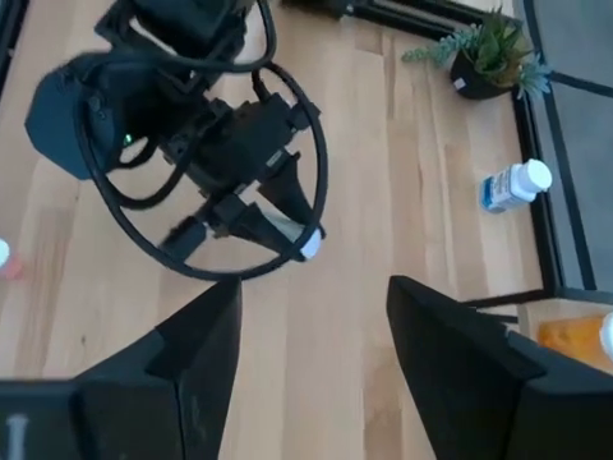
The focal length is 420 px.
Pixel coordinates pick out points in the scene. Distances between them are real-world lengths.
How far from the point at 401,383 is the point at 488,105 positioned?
0.47 m

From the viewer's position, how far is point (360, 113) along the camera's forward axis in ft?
1.93

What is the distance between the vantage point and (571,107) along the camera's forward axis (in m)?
2.25

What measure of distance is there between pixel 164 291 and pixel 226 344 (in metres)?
0.36

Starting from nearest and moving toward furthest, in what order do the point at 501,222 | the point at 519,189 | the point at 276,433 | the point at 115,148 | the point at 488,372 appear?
the point at 488,372, the point at 115,148, the point at 276,433, the point at 519,189, the point at 501,222

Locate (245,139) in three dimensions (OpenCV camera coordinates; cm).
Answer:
(-4.1, -6.0, 27.5)

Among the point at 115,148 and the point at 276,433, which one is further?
the point at 276,433

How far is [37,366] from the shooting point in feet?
1.19

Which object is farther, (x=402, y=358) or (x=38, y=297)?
(x=38, y=297)

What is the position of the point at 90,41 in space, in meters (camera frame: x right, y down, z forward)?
(-0.261, -0.227, 0.473)

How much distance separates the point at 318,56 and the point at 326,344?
1.299 feet

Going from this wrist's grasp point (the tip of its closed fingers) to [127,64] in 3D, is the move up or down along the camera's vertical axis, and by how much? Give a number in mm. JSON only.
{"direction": "up", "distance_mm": 120}

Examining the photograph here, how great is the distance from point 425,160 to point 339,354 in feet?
1.00

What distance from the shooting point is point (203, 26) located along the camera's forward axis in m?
0.27

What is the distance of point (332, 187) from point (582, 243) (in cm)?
188.2

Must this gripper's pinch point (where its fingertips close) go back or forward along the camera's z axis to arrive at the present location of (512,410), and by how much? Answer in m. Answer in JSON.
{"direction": "back", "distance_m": 0.048}

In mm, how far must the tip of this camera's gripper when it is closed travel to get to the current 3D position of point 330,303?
385

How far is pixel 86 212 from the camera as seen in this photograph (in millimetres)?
416

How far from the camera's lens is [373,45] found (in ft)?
2.09

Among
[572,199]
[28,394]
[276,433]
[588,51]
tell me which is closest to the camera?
[28,394]

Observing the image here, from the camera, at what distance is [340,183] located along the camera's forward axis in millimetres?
542

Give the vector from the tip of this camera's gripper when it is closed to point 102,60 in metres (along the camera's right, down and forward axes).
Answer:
(-0.120, -0.116, 0.119)

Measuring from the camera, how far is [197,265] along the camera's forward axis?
44.4 cm

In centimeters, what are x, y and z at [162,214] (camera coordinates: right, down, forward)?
(-15.9, -1.8, 44.6)

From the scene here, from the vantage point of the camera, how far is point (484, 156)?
0.65 meters

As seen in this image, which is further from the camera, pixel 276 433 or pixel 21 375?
pixel 276 433

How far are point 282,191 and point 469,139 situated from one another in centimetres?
41.9
